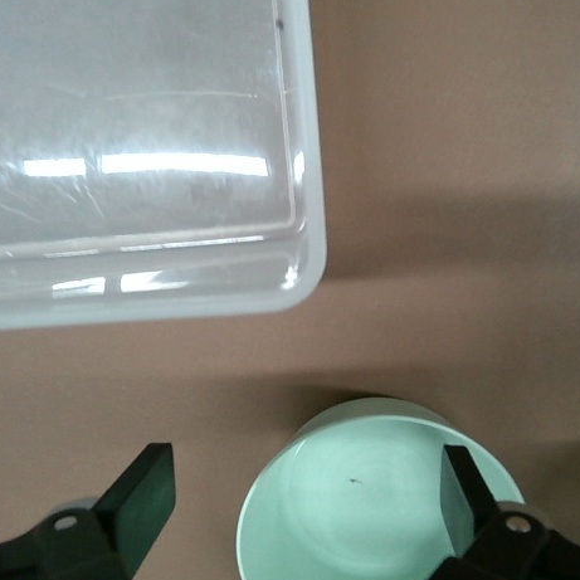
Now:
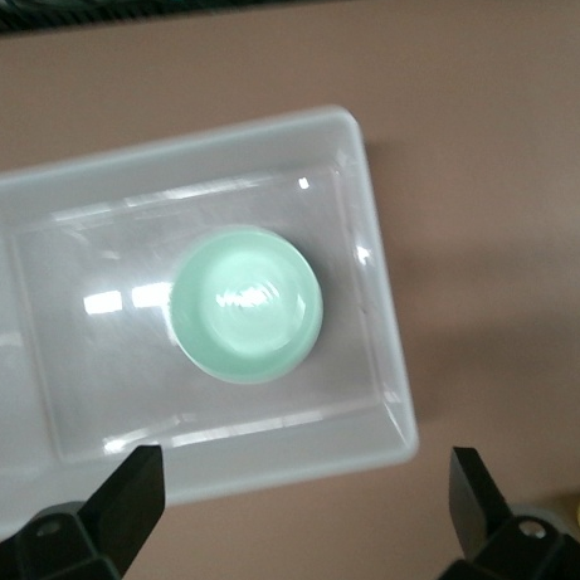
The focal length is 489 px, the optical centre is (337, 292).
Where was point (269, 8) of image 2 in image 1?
out of view
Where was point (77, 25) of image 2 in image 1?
out of view
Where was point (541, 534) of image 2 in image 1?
on the gripper
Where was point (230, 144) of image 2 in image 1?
out of view
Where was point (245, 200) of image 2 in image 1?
out of view
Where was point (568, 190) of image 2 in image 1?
out of view
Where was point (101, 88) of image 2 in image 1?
out of view
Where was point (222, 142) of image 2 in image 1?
out of view
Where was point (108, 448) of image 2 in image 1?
out of view
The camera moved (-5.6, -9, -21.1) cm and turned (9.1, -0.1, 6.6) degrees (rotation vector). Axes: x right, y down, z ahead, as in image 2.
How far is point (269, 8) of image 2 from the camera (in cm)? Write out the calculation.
Same point in image 1: out of view, so can't triangulate
Depth by eye: about 42.0 cm
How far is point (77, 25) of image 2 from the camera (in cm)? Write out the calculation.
Same point in image 1: out of view, so can't triangulate
Depth by eye: about 45.0 cm
